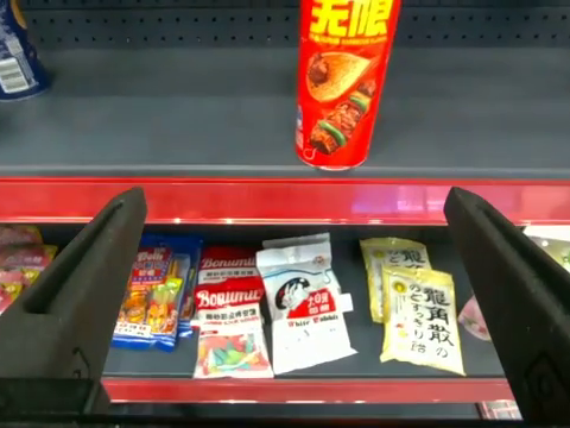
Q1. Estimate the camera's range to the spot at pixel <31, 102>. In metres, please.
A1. 0.42 metres

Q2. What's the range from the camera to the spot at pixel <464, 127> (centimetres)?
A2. 39 centimetres

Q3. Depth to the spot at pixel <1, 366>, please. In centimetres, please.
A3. 6 centimetres

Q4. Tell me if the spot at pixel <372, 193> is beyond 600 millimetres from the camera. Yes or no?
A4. no

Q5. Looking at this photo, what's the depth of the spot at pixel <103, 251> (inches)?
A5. 4 inches

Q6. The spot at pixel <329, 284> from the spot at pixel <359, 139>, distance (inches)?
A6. 16 inches

